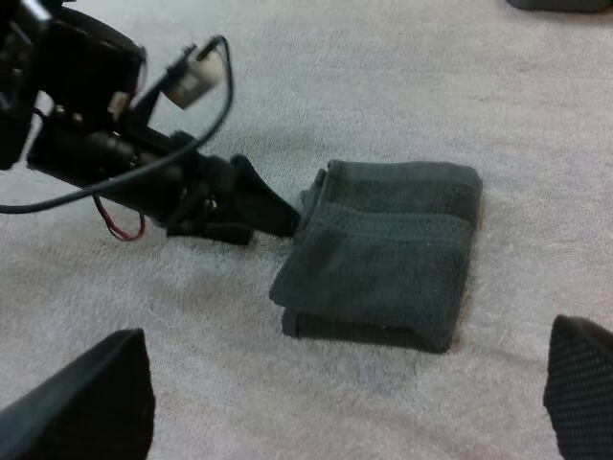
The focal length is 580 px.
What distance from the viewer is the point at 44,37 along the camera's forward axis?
33.0 centimetres

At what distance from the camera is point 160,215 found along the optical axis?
16.30 inches

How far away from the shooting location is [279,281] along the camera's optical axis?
1.541 ft

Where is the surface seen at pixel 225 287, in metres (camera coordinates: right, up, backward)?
(-0.076, -0.042, -0.505)

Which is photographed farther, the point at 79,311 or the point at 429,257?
the point at 79,311

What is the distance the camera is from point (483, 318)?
1.392 ft

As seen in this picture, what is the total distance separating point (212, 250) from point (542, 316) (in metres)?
0.28

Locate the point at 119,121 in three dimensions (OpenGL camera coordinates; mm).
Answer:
(-125, 75, -376)

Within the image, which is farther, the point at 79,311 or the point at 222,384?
the point at 79,311

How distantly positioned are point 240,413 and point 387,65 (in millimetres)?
358

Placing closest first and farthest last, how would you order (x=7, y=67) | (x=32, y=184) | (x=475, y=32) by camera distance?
(x=7, y=67) < (x=475, y=32) < (x=32, y=184)

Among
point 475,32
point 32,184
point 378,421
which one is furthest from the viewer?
point 32,184

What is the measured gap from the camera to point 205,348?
48.1 centimetres

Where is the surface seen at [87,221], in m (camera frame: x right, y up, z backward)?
(-0.230, 0.017, -0.597)

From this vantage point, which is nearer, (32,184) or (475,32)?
(475,32)

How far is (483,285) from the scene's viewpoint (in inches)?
17.21

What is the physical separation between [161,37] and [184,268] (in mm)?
343

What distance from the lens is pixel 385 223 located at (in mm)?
475

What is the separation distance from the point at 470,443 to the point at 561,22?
0.39 metres

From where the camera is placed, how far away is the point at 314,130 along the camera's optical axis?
0.57 metres

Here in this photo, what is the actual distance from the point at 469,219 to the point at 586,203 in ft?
0.28

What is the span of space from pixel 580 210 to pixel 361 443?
0.780ft

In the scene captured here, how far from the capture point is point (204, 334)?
48.7 cm
